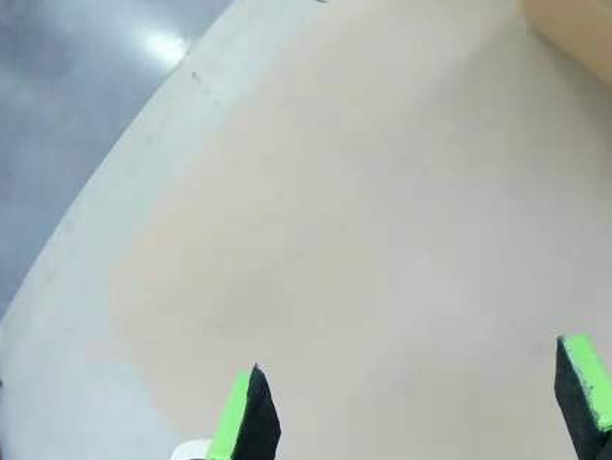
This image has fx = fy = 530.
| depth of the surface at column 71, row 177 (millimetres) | 1991 |
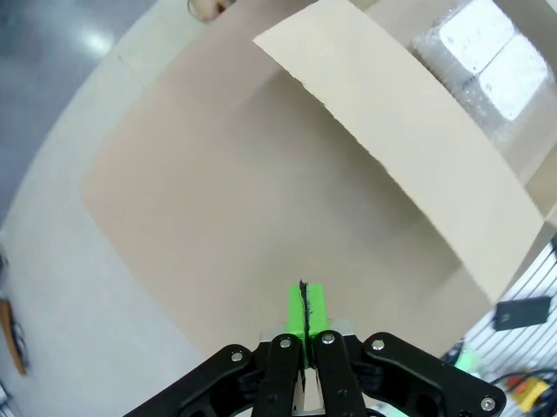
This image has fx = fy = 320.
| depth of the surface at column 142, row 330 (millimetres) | 1443 |
